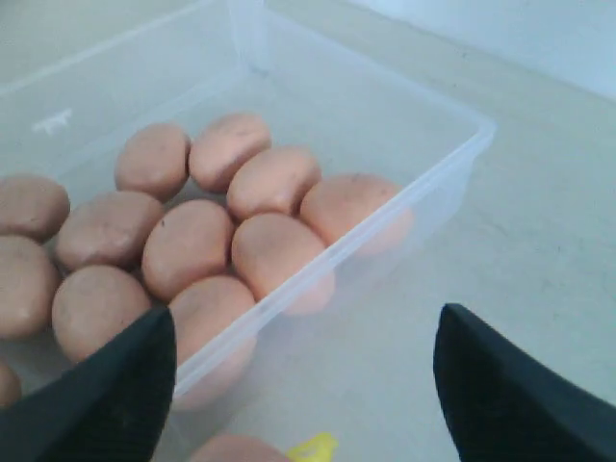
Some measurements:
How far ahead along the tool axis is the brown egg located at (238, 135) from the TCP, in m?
Roughly 0.176 m.

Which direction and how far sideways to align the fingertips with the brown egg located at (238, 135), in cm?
Looks like 3.8 cm left.

